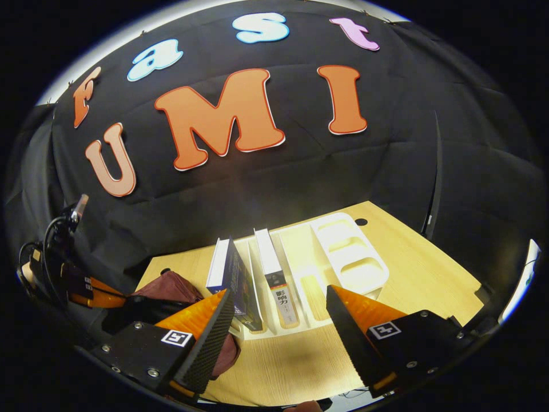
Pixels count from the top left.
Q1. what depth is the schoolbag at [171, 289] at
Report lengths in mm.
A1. 413

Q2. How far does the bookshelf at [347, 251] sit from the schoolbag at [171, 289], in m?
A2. 0.484

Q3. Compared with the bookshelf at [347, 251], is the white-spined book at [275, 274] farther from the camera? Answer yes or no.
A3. No

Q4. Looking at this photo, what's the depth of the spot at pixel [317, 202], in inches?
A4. 29.0

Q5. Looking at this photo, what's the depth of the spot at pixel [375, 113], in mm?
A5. 543

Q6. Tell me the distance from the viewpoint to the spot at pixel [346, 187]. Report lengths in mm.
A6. 724

